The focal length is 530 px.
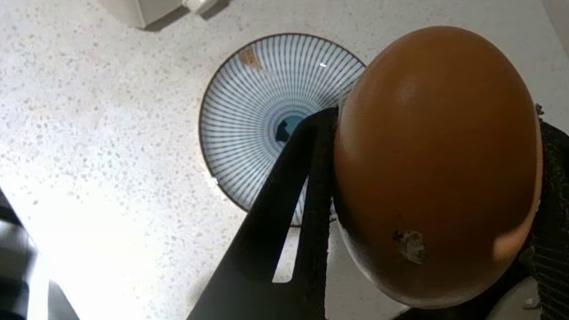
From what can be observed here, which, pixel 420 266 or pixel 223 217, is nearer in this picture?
pixel 420 266

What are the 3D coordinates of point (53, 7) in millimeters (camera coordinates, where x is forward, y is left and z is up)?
(477, 186, 126)

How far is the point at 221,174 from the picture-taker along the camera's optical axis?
481 mm

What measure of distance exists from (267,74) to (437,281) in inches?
15.64

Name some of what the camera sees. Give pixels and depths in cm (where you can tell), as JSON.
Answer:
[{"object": "blue-striped plate", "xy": [272, 107], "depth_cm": 48.7}, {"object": "brown egg", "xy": [438, 165]}]

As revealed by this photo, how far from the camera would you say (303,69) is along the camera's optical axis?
0.489m

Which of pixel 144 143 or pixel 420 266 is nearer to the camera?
pixel 420 266

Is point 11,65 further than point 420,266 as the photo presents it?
Yes

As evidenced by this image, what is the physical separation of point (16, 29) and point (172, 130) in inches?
5.58

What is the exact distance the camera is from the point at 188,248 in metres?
0.477

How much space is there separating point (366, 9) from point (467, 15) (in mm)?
111

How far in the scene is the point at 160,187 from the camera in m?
0.478

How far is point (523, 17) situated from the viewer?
1.783 feet

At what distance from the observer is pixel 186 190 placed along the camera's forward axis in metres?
0.481

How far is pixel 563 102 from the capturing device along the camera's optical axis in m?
0.544

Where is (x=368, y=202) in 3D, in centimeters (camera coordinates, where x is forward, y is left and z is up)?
(10.4, -1.6, -0.8)

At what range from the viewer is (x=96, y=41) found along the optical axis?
479 mm

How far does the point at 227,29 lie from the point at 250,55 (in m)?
0.038
